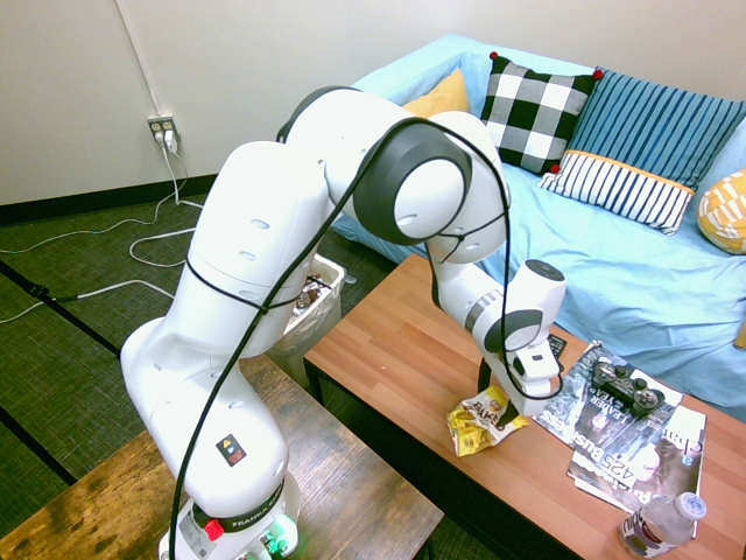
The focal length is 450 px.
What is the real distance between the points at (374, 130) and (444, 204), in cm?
8.4
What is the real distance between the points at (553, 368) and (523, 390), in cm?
6.2
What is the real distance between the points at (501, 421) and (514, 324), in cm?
28.6
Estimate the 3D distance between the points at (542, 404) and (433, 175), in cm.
56.9
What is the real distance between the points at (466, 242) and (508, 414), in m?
0.47
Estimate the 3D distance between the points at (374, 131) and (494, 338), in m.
0.42
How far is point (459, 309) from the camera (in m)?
0.73
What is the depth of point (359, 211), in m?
0.38
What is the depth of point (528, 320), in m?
0.68
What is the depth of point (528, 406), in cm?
77.0
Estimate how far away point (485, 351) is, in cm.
90.3
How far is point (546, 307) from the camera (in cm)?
71.9
